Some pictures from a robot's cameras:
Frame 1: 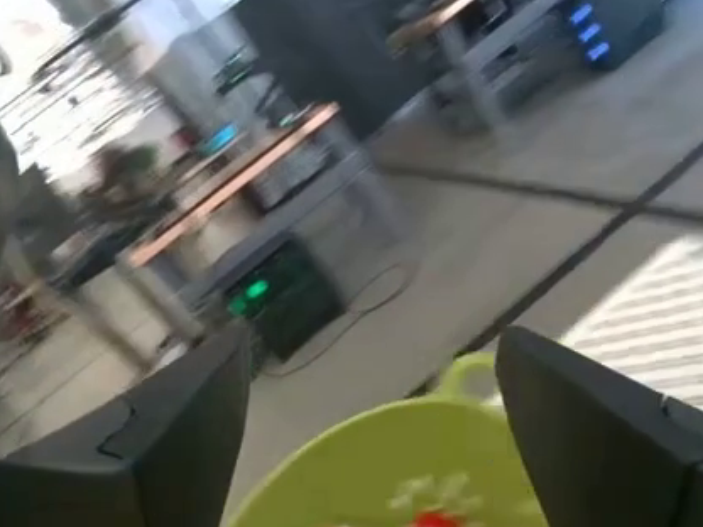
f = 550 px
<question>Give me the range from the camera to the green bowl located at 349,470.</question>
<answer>8.9 inches</answer>
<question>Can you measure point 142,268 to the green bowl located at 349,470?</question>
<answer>113.3 inches</answer>
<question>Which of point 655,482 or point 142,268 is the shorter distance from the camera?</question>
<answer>point 655,482</answer>
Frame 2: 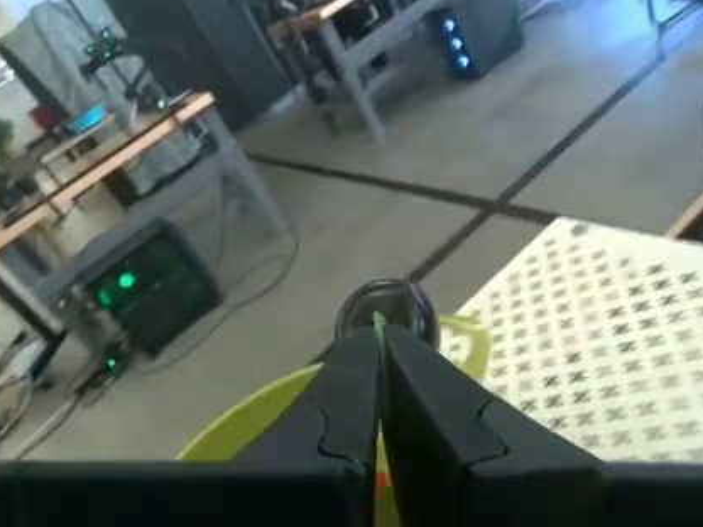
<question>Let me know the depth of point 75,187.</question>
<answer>96.7 inches</answer>
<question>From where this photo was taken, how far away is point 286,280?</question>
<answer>106.1 inches</answer>
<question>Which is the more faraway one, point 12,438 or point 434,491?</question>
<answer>point 12,438</answer>
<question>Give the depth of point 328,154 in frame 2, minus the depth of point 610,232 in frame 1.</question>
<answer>68.5 inches</answer>
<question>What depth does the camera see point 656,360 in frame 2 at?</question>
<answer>9.1 inches</answer>
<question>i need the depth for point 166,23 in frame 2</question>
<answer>147.4 inches</answer>
